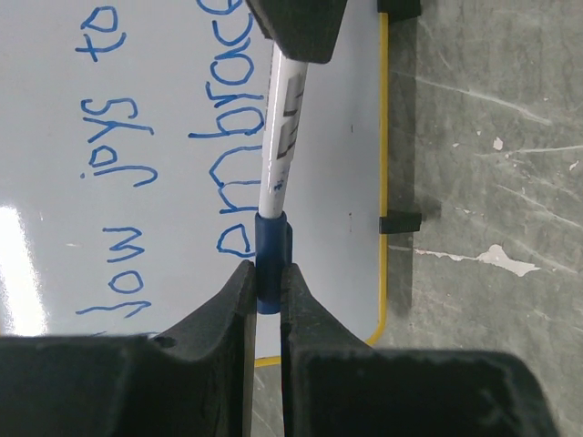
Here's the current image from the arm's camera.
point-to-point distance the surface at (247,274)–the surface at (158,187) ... 6.5 in
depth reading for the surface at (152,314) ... 10.7 in
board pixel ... (41,136)
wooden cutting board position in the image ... No wooden cutting board in this image
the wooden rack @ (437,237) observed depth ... Wooden rack not found
